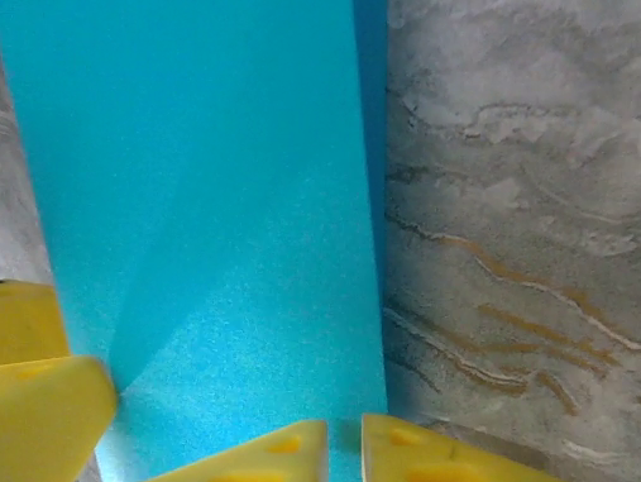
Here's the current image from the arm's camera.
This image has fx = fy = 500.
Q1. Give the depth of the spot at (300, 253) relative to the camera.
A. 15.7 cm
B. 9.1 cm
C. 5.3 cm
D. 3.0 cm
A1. B. 9.1 cm

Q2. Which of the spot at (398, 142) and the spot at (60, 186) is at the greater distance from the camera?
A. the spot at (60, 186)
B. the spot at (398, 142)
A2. A. the spot at (60, 186)

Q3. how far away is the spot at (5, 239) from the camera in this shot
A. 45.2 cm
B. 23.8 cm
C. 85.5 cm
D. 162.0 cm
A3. B. 23.8 cm

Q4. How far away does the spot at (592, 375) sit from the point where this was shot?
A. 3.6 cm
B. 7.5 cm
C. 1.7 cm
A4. B. 7.5 cm

